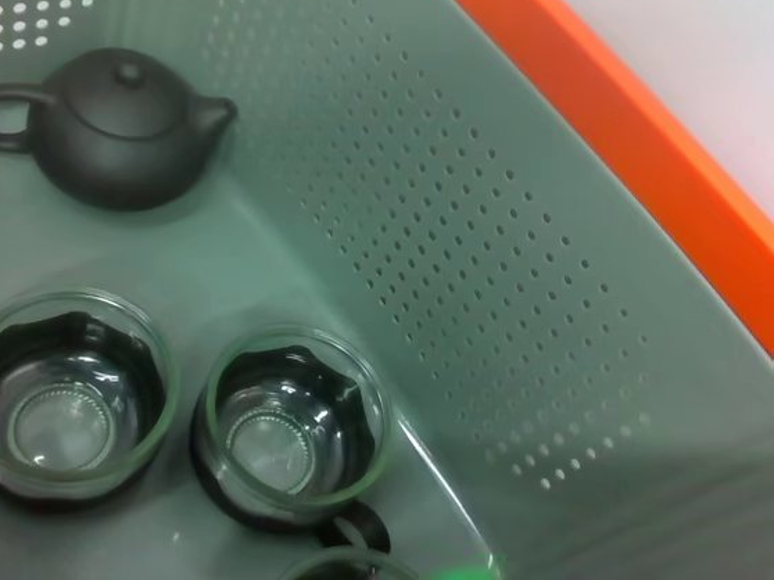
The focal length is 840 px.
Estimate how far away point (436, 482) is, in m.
0.381
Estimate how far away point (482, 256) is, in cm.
32.9
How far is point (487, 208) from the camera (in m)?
0.319
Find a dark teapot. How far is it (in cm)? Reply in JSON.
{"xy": [115, 145], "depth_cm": 36.8}
